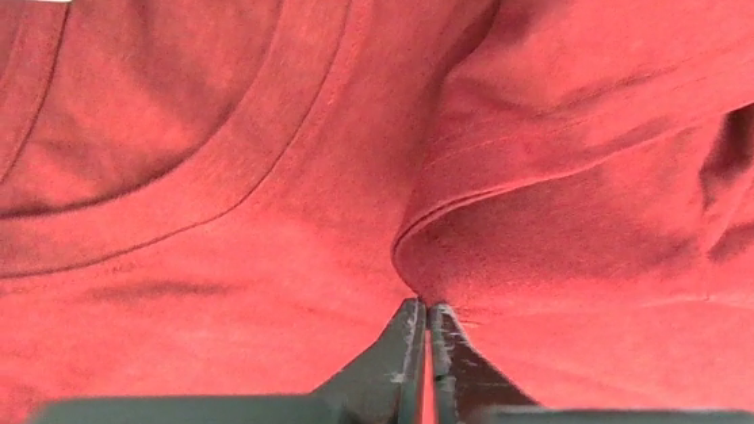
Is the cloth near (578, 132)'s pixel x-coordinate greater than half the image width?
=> yes
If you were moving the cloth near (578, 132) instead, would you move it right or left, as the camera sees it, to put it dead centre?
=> left
